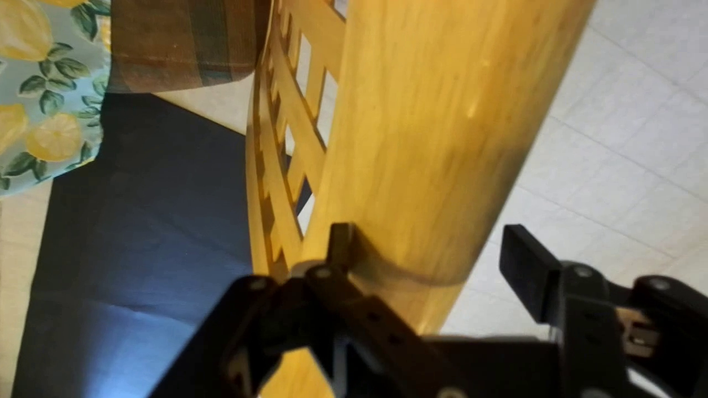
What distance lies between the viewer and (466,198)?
12.6cm

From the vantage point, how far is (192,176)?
4.051ft

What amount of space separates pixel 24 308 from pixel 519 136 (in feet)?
6.517

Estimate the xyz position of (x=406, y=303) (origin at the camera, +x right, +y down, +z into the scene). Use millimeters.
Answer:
(19, 40, 153)

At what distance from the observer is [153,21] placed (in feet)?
1.795

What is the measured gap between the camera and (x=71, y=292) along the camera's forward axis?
1.484 meters

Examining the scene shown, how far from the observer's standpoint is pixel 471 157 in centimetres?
11.9

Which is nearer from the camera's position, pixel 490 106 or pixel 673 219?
pixel 490 106

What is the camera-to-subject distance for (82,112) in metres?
0.618

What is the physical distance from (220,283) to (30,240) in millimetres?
631

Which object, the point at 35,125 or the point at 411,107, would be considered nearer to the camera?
the point at 411,107

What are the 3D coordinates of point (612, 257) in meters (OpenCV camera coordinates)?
(0.912, 0.209, 1.440)

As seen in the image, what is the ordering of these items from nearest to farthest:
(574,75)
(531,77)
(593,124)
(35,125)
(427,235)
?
1. (531,77)
2. (427,235)
3. (35,125)
4. (574,75)
5. (593,124)

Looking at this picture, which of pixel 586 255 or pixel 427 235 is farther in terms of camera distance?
pixel 586 255

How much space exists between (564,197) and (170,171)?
122.2 cm

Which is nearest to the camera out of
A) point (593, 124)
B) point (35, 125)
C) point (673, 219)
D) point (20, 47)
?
point (20, 47)

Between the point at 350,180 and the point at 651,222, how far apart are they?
1.550 m

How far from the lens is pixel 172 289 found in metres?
1.493

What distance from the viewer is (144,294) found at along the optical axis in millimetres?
1499

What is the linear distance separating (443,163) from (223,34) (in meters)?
0.540

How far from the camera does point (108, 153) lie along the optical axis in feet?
3.924

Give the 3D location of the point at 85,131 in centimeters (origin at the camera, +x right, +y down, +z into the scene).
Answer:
(-43.0, -10.8, 64.7)
